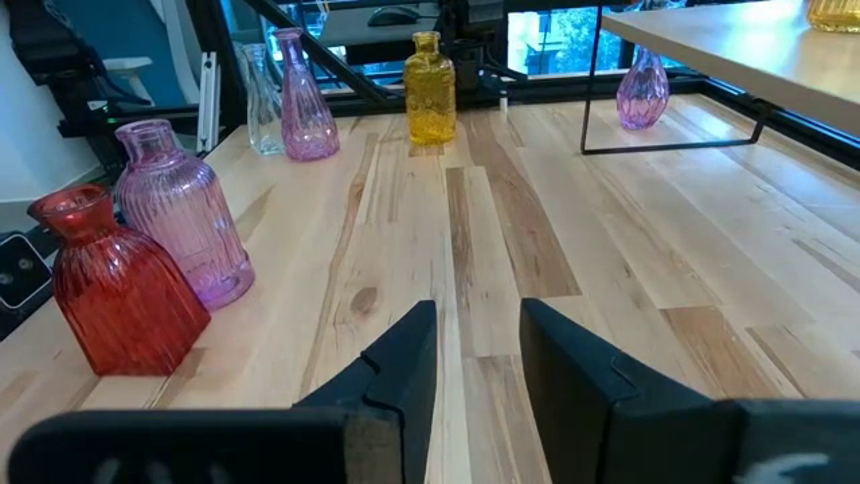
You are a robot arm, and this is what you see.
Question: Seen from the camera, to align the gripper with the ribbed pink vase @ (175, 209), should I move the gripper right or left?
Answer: left

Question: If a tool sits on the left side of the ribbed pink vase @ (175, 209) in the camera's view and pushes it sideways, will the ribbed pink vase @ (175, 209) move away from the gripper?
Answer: no

